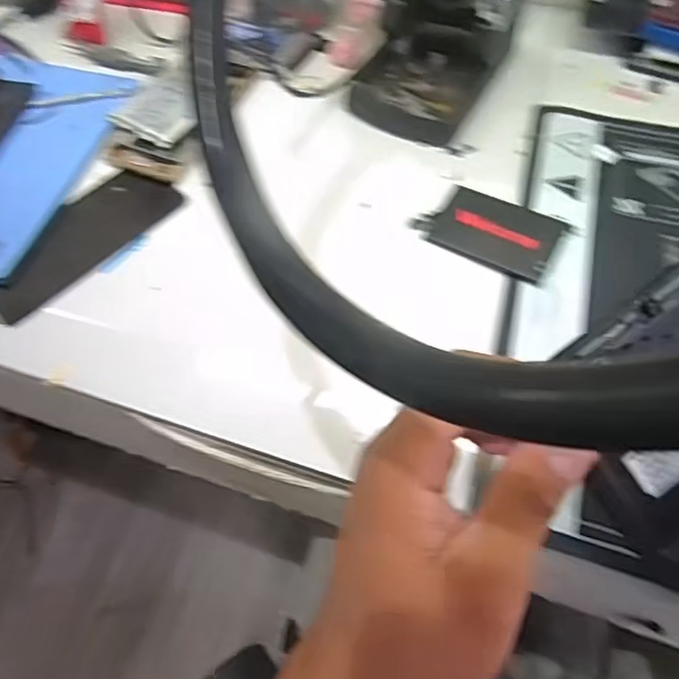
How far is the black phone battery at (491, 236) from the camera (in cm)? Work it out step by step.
Opposite edges: (414, 219), (545, 275)
Actual span: about 10.1 cm
Span in the image = sqrt((545 - 414)^2 + (275 - 219)^2) = 142 px
Focal length: about 610 px
Depth = focal length * actual span / span in the image = 610 * 10.1 / 142 = 43.4 cm
